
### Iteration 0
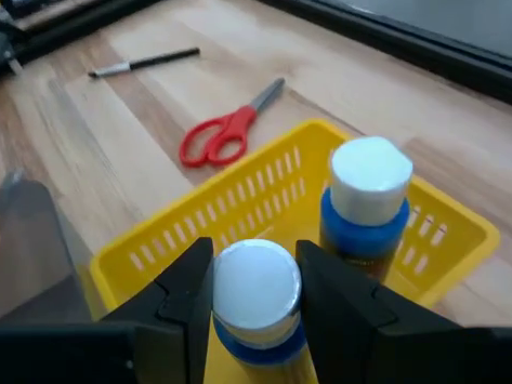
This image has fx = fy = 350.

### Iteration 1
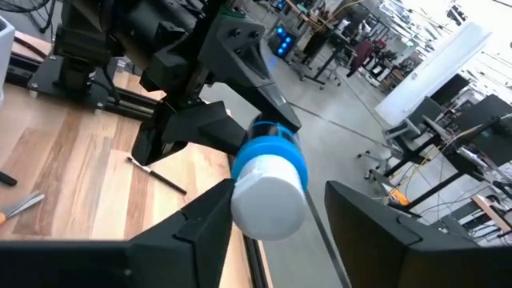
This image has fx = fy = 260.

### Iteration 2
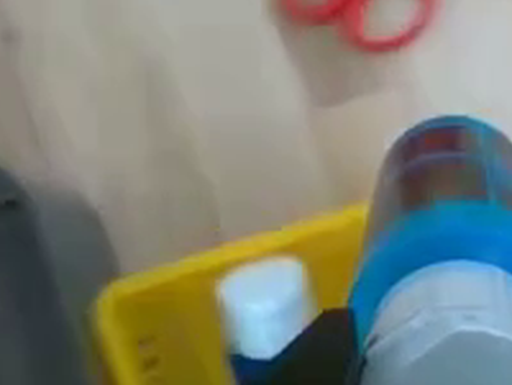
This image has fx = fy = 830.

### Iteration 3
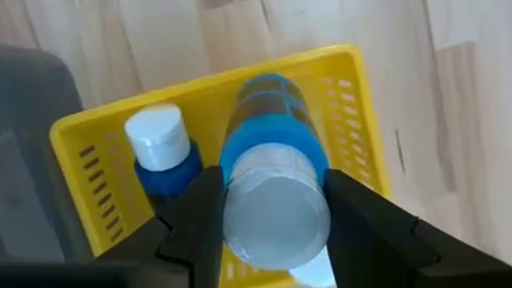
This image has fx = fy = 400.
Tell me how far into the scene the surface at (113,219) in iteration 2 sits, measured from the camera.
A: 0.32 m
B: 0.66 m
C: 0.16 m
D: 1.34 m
A

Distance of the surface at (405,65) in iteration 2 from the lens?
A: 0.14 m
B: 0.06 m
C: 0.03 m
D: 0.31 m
D

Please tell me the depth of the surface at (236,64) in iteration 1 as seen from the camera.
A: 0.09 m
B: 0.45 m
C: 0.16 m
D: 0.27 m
C

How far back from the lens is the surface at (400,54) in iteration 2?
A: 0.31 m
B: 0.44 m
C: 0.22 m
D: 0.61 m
A

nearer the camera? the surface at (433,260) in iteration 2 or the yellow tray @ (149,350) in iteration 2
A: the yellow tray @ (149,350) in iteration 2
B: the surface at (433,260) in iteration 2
B

